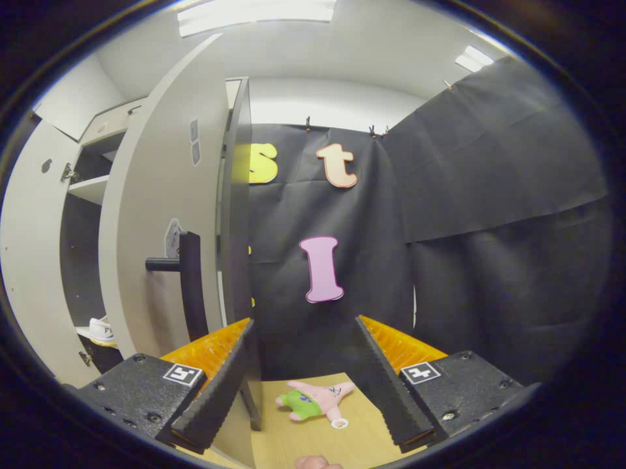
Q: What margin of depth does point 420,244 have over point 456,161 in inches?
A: 8.8 inches
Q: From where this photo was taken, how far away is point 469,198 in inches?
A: 24.8 inches
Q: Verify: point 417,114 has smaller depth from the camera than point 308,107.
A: Yes
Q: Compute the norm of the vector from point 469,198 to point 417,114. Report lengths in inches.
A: 22.0 inches
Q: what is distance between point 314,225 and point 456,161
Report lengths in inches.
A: 27.6 inches
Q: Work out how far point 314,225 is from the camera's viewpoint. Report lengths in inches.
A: 35.5 inches
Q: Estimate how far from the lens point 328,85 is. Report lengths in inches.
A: 43.6 inches
